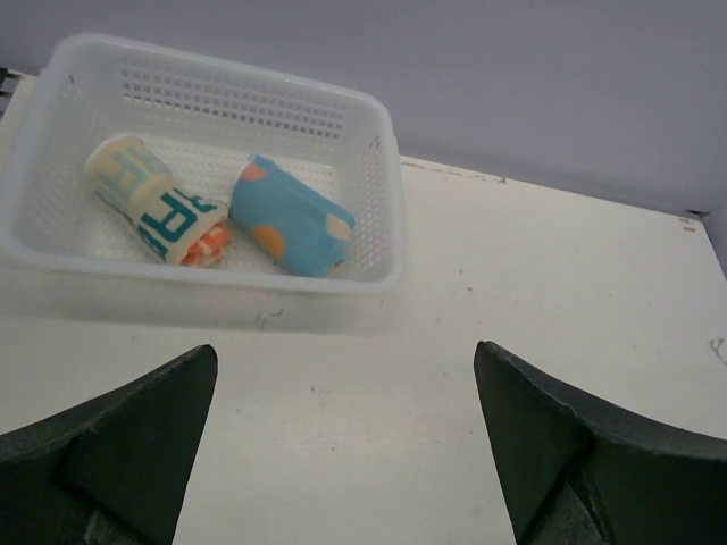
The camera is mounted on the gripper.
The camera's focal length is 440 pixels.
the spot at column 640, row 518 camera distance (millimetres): 62
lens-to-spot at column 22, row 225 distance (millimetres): 354
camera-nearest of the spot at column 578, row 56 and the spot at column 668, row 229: spot at column 578, row 56
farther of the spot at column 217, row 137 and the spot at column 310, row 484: spot at column 217, row 137
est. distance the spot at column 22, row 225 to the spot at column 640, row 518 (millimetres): 440
